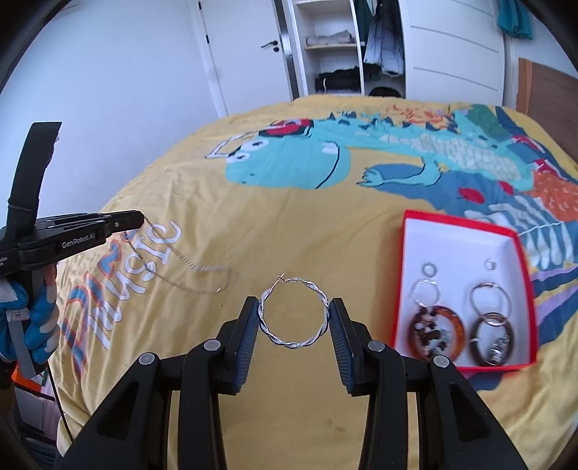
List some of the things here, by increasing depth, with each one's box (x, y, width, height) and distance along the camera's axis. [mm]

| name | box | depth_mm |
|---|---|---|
| brown bangle | [408, 306, 58, 55] | 204 |
| small silver ring | [422, 262, 15, 16] | 257 |

